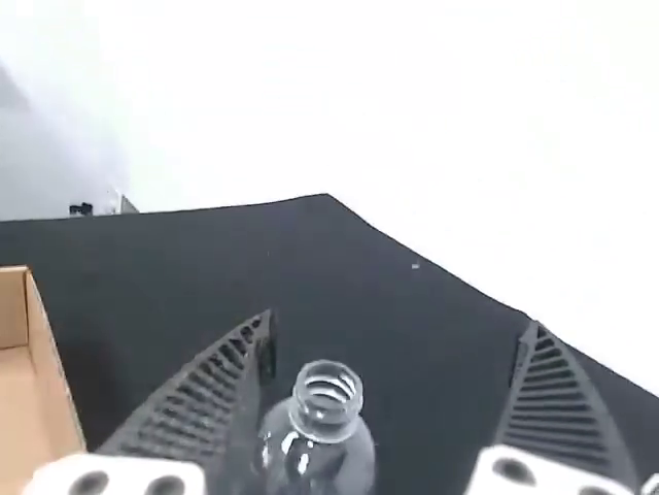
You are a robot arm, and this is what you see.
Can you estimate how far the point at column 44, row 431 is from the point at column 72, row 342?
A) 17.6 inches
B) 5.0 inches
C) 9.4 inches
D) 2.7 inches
D)
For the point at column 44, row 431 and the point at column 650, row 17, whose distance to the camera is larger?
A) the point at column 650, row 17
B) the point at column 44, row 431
A)
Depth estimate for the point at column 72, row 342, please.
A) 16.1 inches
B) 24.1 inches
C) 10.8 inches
C)
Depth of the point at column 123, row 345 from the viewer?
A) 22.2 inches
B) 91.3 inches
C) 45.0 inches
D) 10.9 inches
D)
